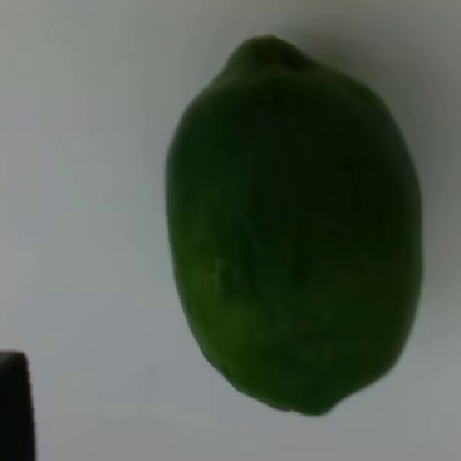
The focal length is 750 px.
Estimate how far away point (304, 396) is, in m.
0.18
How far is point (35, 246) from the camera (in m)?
0.24
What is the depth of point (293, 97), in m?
0.17
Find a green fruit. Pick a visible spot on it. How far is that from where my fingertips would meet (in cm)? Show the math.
Where the fingertips would meet: pixel (284, 391), depth: about 12.0 cm
Green fruit: pixel (295, 214), depth: about 16.4 cm
Ahead = object depth - fingertip depth = 16.4 - 12.0 = 4.4 cm
Right of the fingertips: about 0.4 cm
Down from the fingertips: about -2.7 cm
Distance = sqrt(ahead^2 + right^2 + down^2) = sqrt(4.4^2 + 0.4^2 + (-2.7)^2) = 5.2 cm
